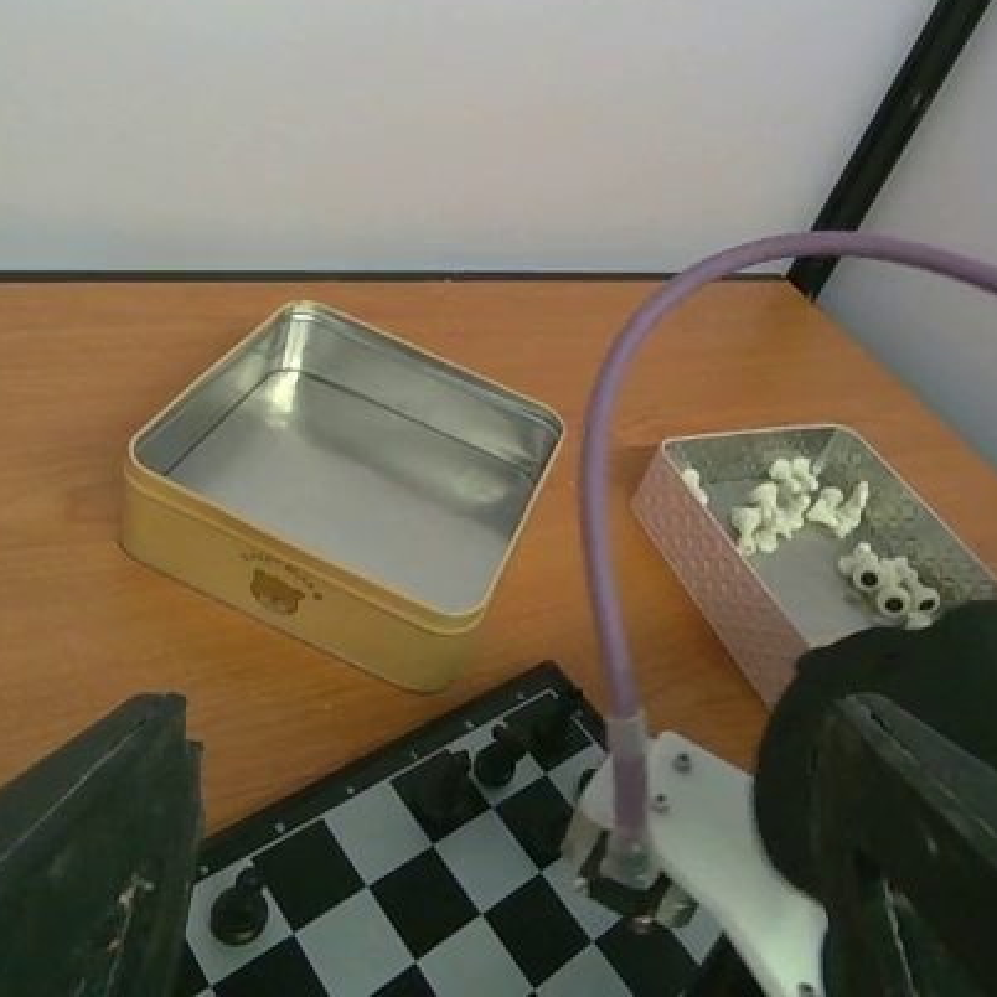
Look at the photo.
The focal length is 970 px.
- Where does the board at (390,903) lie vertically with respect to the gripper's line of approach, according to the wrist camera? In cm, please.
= down 24.6
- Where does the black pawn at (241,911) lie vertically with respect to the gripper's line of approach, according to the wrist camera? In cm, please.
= down 22.2
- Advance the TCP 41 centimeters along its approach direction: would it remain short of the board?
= no
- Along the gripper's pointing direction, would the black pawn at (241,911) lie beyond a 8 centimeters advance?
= yes
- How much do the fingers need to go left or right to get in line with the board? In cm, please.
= left 4.2
